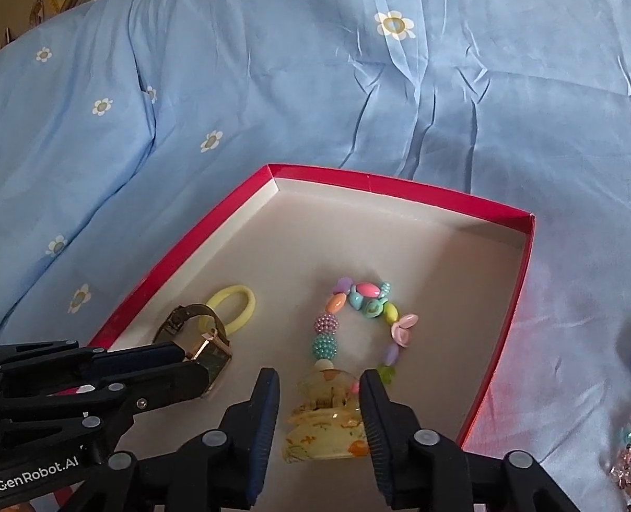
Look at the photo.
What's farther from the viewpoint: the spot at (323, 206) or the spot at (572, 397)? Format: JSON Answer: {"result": "spot at (323, 206)"}
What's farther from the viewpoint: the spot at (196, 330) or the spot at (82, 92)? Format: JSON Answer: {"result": "spot at (82, 92)"}
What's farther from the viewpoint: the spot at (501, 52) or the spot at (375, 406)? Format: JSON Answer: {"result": "spot at (501, 52)"}
